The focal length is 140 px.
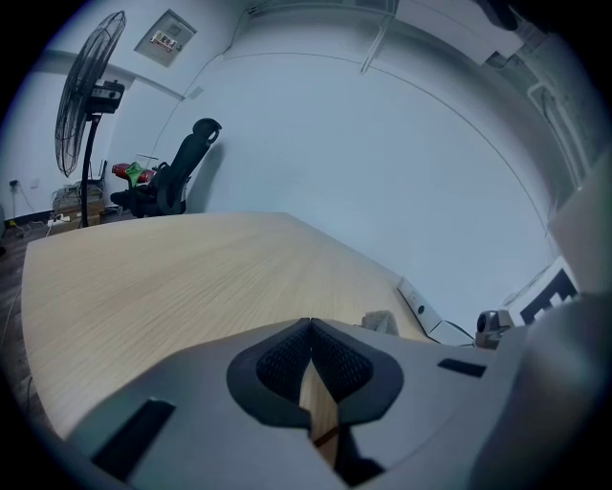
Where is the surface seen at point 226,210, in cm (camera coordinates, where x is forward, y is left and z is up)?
(107.4, 67.3, 29.0)

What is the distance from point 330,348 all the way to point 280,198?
97.1 centimetres

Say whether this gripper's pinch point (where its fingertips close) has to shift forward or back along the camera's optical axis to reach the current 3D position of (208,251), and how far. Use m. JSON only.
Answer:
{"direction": "forward", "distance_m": 0.117}

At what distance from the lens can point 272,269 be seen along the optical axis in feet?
0.902

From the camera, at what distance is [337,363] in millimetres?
71

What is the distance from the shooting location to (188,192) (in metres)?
1.141

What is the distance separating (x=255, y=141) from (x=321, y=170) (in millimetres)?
572

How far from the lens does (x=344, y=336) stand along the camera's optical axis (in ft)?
0.251

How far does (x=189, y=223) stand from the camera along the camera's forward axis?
0.270 meters

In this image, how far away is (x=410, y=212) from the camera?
0.774 m

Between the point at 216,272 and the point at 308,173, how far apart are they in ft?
2.820

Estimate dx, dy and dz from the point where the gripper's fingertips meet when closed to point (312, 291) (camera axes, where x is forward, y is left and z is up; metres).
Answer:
(0.162, 0.001, -0.036)

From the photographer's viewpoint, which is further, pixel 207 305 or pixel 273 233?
pixel 273 233

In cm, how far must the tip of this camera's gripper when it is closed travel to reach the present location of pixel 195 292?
15.1

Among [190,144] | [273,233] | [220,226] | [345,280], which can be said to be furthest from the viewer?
[190,144]

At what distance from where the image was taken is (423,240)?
2.554 ft

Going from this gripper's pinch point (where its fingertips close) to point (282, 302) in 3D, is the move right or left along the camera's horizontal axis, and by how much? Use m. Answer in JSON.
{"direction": "left", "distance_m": 0.047}

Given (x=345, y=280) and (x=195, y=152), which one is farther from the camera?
(x=195, y=152)

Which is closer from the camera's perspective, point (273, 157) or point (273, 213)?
point (273, 213)

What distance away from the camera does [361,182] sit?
0.814 m

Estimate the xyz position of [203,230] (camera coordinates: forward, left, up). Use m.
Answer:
(0.274, 0.230, 0.033)

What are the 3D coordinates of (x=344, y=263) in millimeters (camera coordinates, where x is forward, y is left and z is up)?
(521, -134, -67)

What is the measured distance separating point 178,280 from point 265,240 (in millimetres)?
248

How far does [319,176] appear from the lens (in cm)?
86.5

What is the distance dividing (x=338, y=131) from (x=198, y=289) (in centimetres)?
106.6

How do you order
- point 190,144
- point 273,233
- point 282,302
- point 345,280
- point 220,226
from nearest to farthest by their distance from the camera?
point 282,302 < point 220,226 < point 345,280 < point 273,233 < point 190,144

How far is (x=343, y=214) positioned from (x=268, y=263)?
69.4cm
